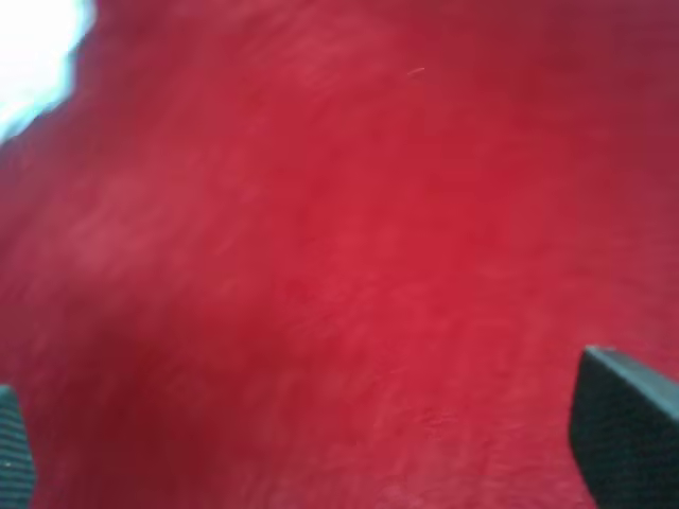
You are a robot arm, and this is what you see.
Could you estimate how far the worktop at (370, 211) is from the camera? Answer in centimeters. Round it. 39 centimeters
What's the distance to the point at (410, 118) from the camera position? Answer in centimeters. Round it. 42 centimeters
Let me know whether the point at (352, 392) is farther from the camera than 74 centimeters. No
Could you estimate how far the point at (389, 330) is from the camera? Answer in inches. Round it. 14 inches
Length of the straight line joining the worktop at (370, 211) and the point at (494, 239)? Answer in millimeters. 76 millimeters
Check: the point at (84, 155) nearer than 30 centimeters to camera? No
